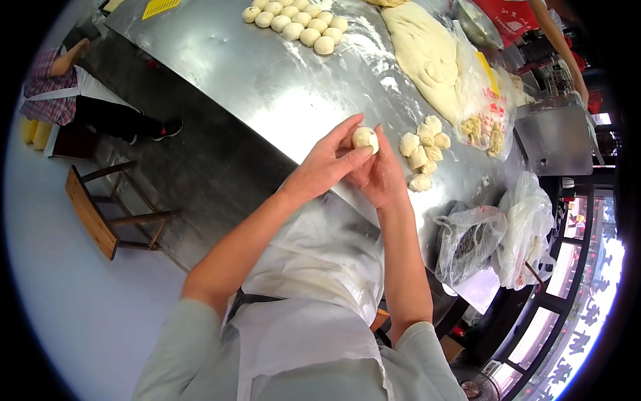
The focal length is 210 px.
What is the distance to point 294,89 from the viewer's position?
1.227ft

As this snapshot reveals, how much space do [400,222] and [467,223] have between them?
0.757 feet

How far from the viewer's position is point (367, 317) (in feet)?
1.486

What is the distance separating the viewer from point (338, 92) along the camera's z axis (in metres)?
0.391

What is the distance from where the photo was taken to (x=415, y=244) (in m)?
0.316

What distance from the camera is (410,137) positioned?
1.328 feet

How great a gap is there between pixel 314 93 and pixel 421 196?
0.331 m

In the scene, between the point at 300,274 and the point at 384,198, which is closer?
the point at 384,198

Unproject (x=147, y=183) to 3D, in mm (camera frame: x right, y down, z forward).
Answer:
(-1092, -72, 989)

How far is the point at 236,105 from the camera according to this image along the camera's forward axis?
0.352 meters

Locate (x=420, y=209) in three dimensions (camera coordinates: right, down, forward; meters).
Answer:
(0.246, 0.035, 0.442)

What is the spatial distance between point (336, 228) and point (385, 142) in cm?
33.3

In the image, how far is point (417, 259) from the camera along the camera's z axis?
0.313 meters

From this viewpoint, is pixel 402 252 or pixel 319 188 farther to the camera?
pixel 402 252

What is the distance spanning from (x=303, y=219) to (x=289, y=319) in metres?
0.260

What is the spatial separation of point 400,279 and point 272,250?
0.274 m

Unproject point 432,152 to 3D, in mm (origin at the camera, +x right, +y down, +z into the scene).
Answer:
(257, -94, 400)

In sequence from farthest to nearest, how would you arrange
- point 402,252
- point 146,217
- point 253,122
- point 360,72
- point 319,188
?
point 146,217 > point 360,72 > point 253,122 > point 402,252 > point 319,188

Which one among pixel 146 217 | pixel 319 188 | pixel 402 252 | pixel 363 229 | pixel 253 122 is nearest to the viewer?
pixel 319 188

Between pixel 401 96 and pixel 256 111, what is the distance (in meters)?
0.332

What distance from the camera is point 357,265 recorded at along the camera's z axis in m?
0.490

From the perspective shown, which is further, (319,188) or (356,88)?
(356,88)

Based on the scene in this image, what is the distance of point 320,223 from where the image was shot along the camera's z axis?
0.512 metres
